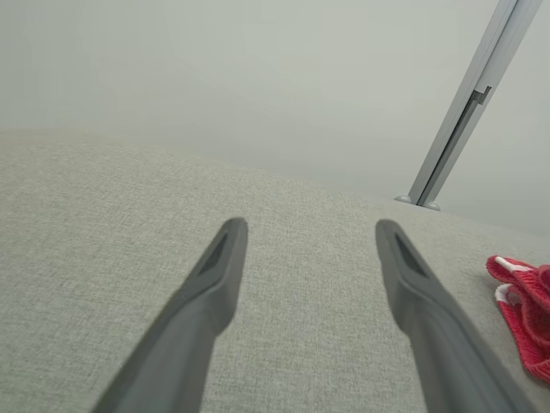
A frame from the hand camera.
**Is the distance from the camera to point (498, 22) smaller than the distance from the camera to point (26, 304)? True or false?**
False

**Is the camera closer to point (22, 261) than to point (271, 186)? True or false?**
True

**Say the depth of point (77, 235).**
Approximately 0.269 m.

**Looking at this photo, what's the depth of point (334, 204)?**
The camera is 0.383 m from point (334, 204).

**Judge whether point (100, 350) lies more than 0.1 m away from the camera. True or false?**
True

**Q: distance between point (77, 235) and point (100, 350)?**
Estimated: 0.104 m.

